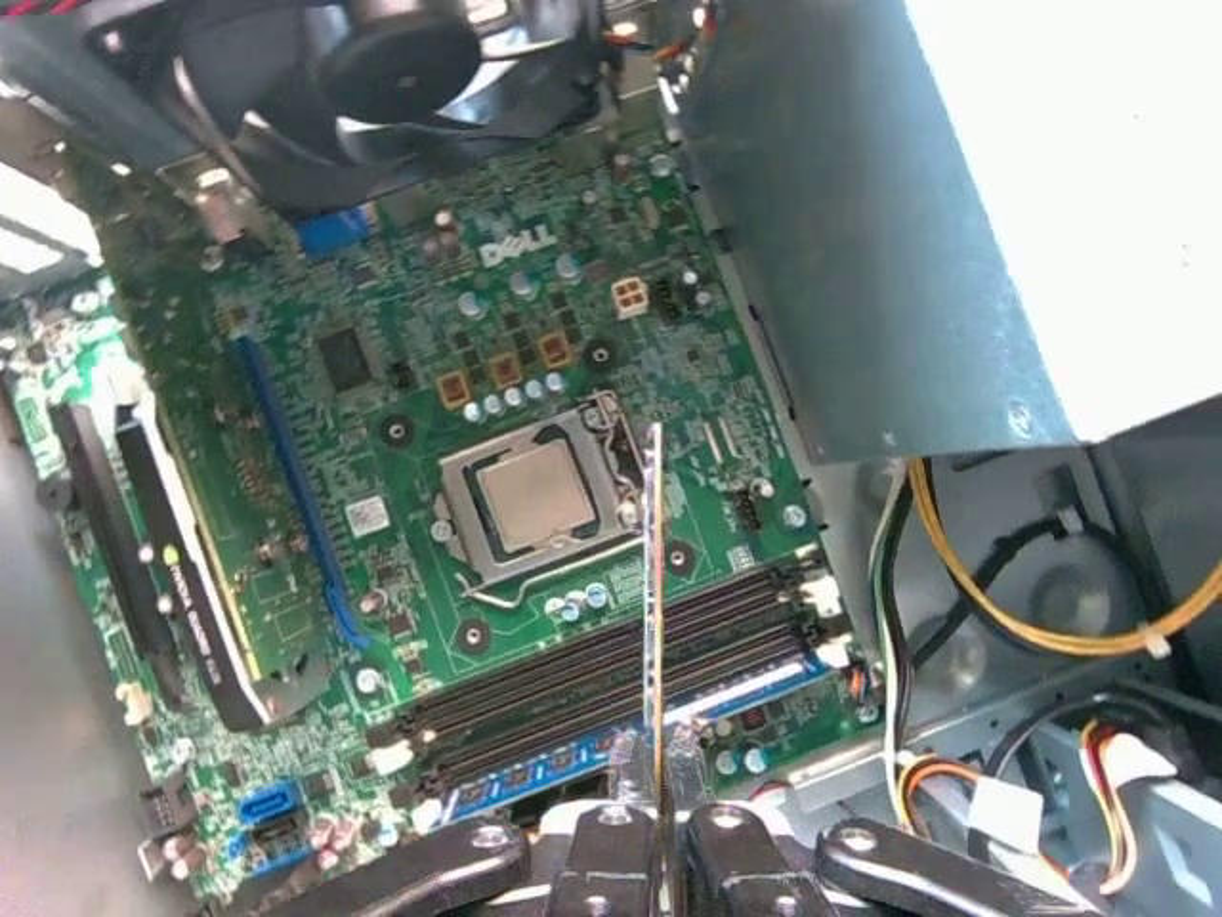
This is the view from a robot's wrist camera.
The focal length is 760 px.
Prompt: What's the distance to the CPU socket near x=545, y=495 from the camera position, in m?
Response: I'd estimate 0.257m.

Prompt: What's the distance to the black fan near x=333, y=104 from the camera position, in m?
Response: I'd estimate 0.166m.

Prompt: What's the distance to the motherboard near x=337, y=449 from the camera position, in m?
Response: I'd estimate 0.260m.

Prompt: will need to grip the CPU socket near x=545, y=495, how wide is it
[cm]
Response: I'd estimate 4.8cm.

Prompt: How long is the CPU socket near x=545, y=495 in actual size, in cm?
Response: Best guess, 6.7cm.

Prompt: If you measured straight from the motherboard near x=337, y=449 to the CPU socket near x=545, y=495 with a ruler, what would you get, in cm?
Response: About 7.4cm, straight-line.

